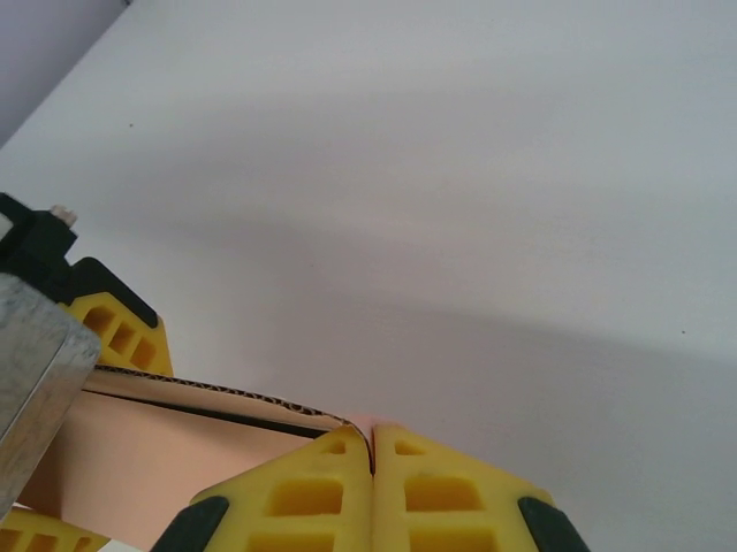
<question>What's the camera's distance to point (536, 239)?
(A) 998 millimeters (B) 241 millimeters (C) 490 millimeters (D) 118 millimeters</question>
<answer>(B) 241 millimeters</answer>
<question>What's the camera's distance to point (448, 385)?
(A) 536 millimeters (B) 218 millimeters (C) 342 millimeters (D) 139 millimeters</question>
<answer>(B) 218 millimeters</answer>
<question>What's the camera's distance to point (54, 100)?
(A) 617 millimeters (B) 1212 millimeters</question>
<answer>(A) 617 millimeters</answer>
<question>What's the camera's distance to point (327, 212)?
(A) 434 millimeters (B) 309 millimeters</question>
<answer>(B) 309 millimeters</answer>
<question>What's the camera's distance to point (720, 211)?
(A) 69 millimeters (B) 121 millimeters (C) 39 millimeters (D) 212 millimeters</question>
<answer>(D) 212 millimeters</answer>
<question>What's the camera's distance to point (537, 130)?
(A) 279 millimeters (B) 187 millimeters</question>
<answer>(A) 279 millimeters</answer>
